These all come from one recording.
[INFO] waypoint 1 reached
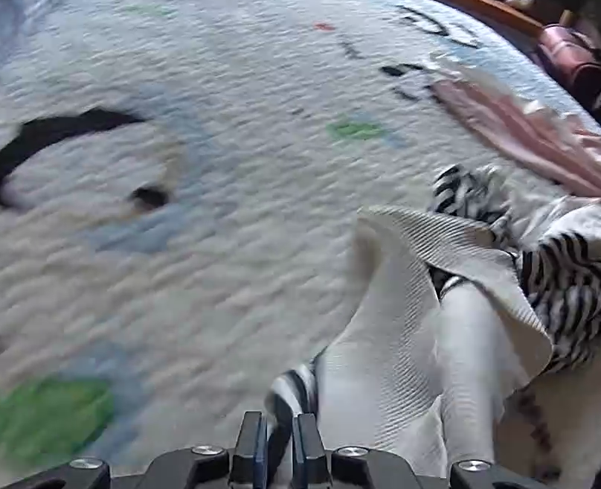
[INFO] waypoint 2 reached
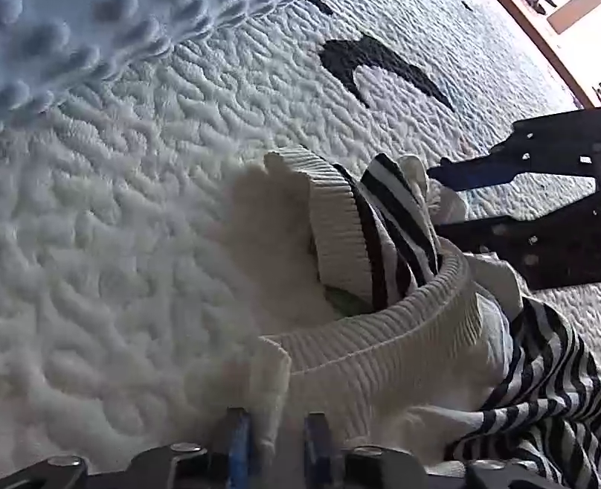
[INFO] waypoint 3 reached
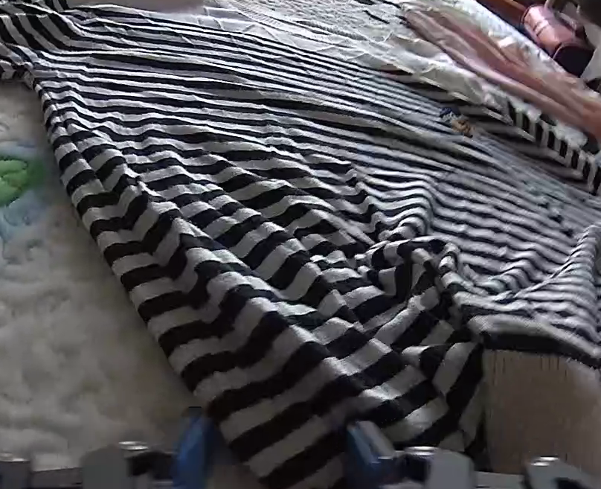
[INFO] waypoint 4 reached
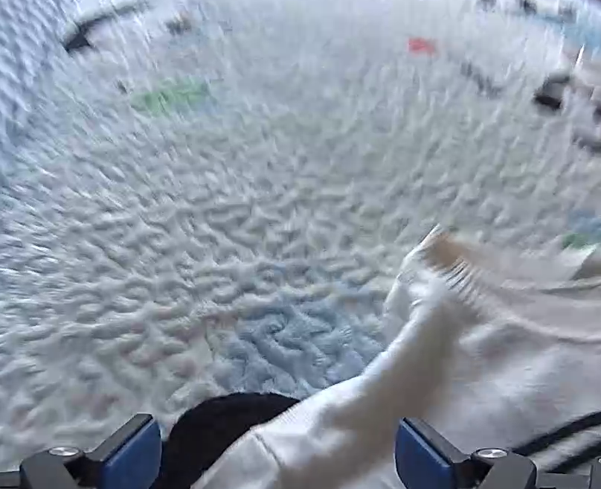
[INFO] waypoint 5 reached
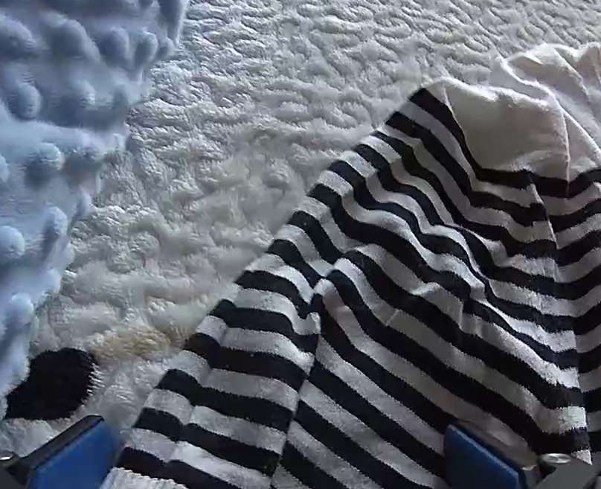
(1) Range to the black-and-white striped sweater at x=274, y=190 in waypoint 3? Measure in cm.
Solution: 26.4 centimeters
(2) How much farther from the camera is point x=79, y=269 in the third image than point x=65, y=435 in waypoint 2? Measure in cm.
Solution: 5.9 centimeters
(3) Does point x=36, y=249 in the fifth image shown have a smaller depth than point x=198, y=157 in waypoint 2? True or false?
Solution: true
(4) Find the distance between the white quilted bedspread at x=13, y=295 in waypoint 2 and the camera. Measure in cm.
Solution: 15.1 centimeters
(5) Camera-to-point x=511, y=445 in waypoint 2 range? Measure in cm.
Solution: 21.4 centimeters
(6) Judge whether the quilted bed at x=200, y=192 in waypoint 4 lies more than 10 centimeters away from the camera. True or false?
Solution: true
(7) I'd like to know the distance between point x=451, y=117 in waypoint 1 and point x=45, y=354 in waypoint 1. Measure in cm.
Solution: 57.0 centimeters
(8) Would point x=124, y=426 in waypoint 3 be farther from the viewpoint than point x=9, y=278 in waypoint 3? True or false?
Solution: false
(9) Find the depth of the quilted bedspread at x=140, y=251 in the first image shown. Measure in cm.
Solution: 33.2 centimeters
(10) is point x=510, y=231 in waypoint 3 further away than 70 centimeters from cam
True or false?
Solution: false
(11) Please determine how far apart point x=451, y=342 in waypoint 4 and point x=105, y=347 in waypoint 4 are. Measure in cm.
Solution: 15.8 centimeters
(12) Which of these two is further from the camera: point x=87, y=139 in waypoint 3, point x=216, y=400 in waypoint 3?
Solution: point x=87, y=139 in waypoint 3
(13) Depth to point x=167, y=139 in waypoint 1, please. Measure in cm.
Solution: 43.8 centimeters
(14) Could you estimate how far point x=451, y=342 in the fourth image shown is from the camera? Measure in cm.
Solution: 24.5 centimeters
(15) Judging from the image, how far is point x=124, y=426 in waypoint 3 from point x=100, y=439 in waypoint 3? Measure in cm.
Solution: 0.9 centimeters
